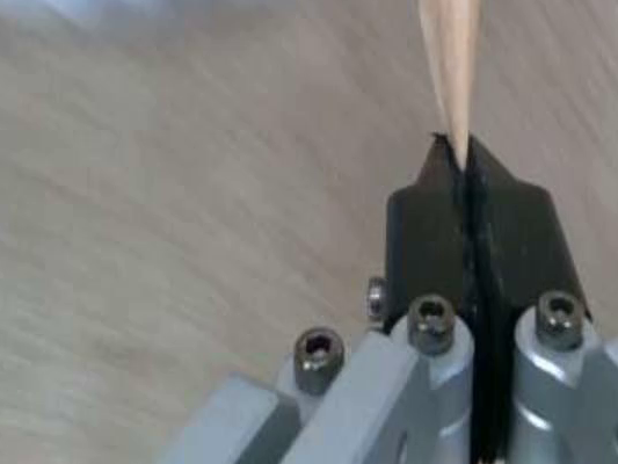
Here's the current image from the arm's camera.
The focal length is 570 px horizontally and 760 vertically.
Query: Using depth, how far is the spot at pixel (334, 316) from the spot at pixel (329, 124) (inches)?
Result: about 2.1 in
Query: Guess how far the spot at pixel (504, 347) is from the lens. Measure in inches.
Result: about 3.8 in
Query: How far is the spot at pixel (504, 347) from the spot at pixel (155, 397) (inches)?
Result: about 6.1 in
